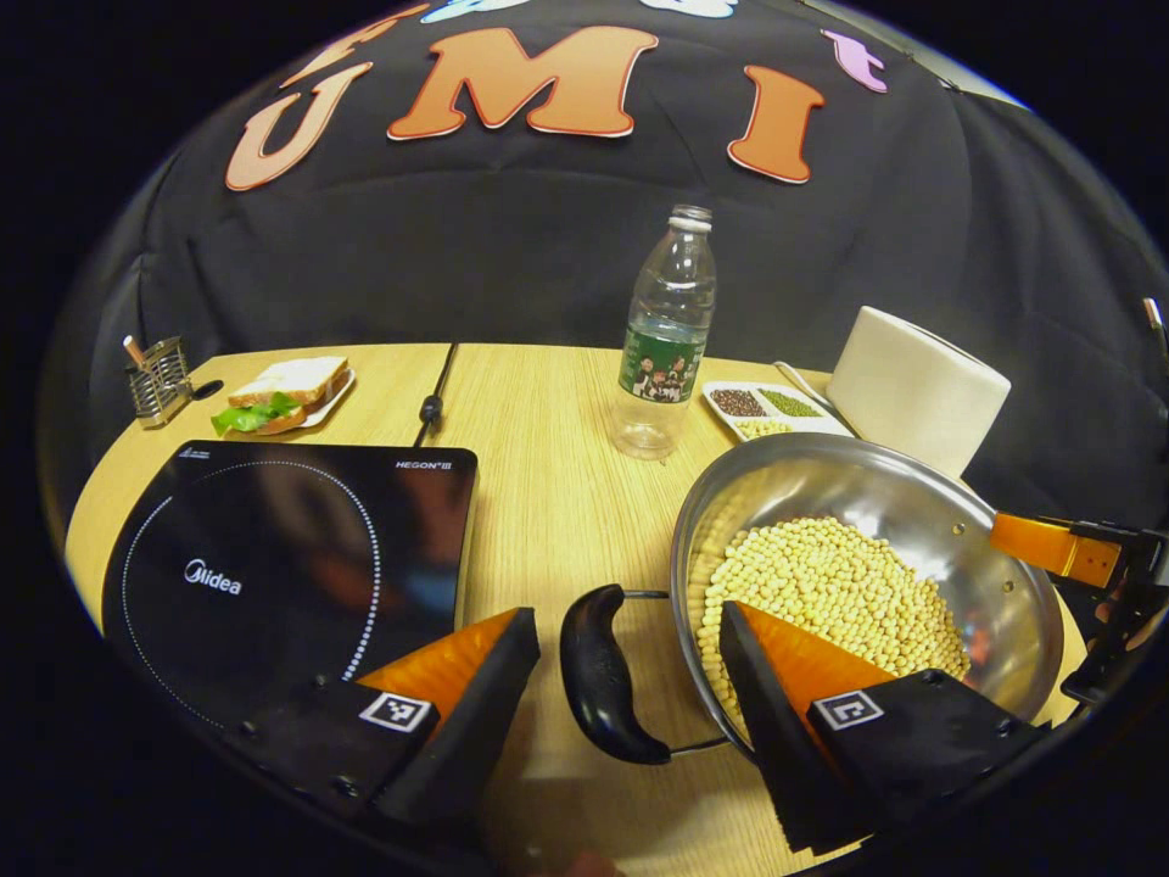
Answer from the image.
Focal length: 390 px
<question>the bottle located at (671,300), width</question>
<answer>2.4 in</answer>
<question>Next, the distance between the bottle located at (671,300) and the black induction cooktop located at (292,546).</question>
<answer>11.6 in</answer>
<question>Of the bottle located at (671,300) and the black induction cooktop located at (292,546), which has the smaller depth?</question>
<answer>the black induction cooktop</answer>
